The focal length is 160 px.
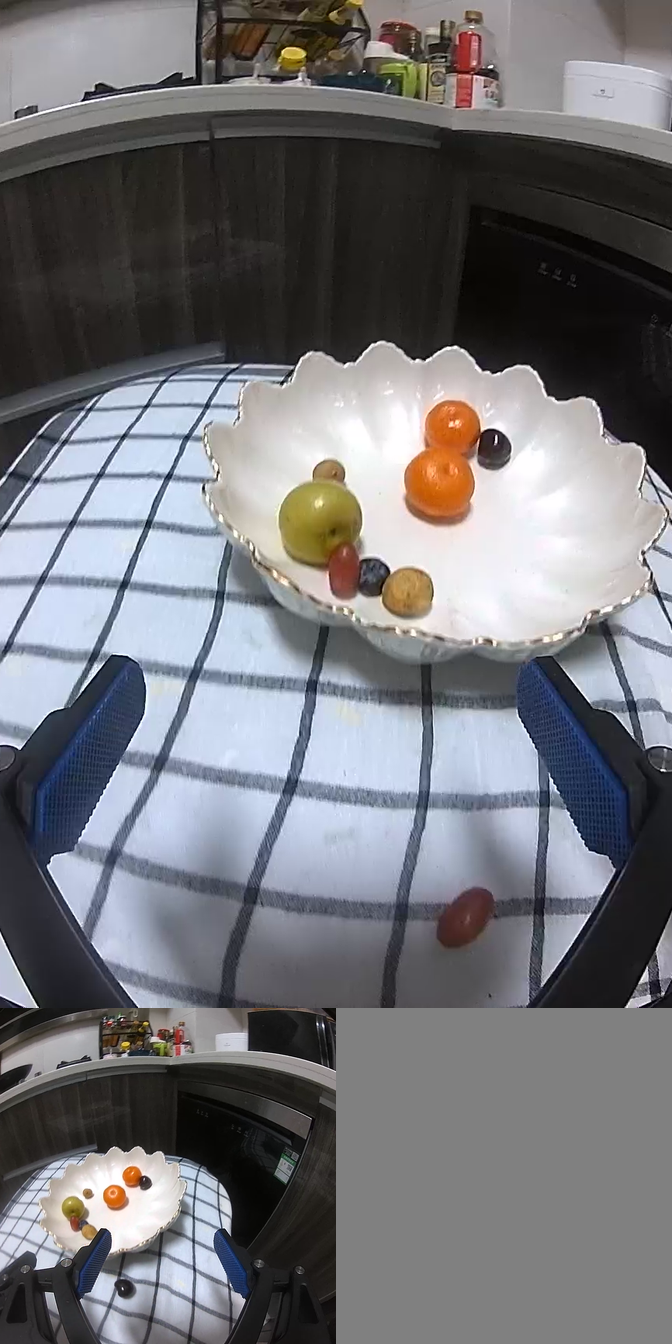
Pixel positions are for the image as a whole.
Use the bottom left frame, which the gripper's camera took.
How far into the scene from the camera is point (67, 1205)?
0.821ft

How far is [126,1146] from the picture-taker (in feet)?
2.52

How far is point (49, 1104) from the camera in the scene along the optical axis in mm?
483

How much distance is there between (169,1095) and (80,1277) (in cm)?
78.8

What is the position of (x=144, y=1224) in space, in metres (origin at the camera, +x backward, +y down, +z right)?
(-0.273, 0.087, -0.041)

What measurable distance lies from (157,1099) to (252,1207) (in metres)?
0.61

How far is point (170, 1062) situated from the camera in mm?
588

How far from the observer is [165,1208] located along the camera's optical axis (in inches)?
11.17

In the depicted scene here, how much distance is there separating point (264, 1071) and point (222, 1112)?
209mm

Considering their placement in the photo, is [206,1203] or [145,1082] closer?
[206,1203]

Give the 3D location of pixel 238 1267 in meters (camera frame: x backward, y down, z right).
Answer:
(-0.069, 0.048, 0.038)

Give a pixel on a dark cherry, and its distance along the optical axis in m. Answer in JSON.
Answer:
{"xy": [124, 1287], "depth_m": 0.167}

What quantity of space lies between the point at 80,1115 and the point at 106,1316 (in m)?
0.70

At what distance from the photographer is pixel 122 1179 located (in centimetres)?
37.4

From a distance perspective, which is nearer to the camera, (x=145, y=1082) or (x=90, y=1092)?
(x=90, y=1092)

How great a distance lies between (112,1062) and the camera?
49.7 cm

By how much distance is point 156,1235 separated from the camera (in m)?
0.20

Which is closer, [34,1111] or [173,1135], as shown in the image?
[34,1111]
